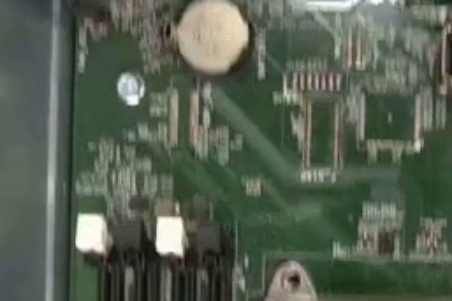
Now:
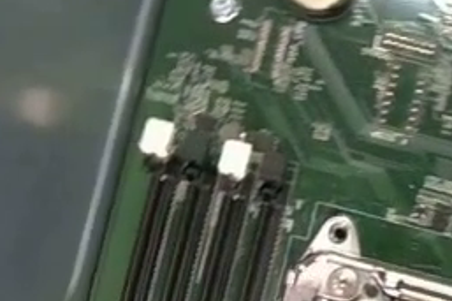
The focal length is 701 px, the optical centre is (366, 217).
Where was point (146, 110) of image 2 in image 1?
[78, 206]
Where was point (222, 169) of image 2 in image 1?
[160, 249]
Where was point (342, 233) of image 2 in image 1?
[294, 279]
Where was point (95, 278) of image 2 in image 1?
out of view
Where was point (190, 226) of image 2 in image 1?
out of view
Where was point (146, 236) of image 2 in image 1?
out of view
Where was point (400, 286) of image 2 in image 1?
out of view
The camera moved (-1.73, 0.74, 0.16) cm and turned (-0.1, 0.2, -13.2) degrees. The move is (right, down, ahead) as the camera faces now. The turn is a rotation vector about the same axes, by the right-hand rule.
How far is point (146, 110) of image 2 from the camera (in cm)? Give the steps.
In image 1: (78, 206)
Lens distortion: small
With the camera's turn undone = (78, 206) rotated by (0.1, -0.2, 13.2) degrees = (85, 139)
Parallax in x = 85 - 146 = -61 px
Pixels from centre = 85 - 366 = -281 px
Depth = (focal length · move right - pixels from centre · move ahead) / parallax = (701 · (-1.73) - (-281) · 0.16) / (-61) = (-1212.73 - (-44.96)) / (-61) = -1167.77 / (-61) = 19.1 cm
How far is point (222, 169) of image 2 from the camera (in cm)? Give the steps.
In image 1: (160, 249)
Lens distortion: small
With the camera's turn undone = (160, 249) rotated by (0.1, -0.2, 13.2) degrees = (156, 200)
Parallax in x = 156 - 222 = -66 px
Pixels from centre = 156 - 366 = -210 px
Depth = (focal length · move right - pixels from centre · move ahead) / parallax = (701 · (-1.73) - (-210) · 0.16) / (-66) = (-1212.73 - (-33.6)) / (-66) = -1179.13 / (-66) = 17.9 cm
